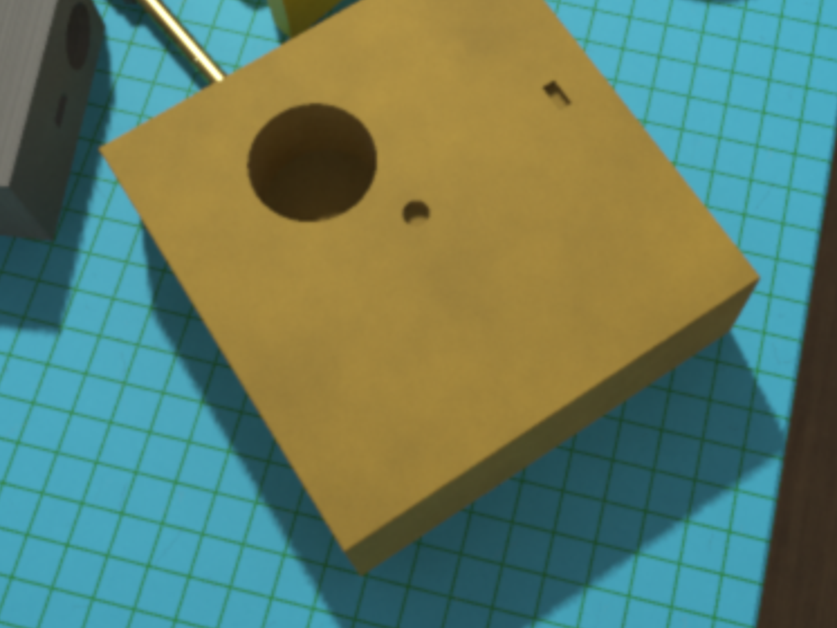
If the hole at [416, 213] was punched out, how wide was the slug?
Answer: Roughly 10 millimeters
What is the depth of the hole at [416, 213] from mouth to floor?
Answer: Roughly 6 millimeters
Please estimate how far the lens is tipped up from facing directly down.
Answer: Roughly 18°
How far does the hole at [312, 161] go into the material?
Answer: Roughly 43 millimeters
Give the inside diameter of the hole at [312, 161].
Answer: Roughly 49 millimeters
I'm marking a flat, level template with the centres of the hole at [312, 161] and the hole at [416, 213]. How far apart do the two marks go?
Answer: Roughly 44 millimeters
